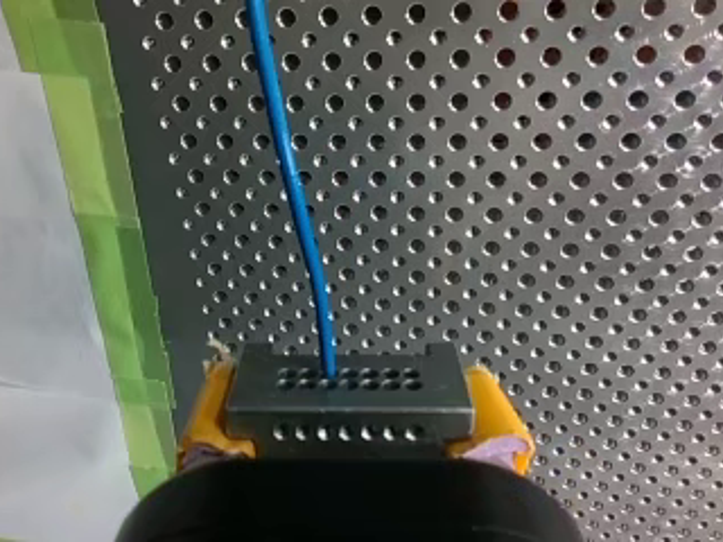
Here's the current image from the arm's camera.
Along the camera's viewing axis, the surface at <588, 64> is 313 millimeters out.
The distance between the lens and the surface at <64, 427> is 512 millimeters.
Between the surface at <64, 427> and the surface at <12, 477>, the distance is 97 millimeters.
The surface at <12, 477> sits 560 millimeters from the camera.
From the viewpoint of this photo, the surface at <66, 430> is 513 millimeters away.
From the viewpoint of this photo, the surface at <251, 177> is 367 millimeters away.
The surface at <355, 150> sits 351 millimeters from the camera.
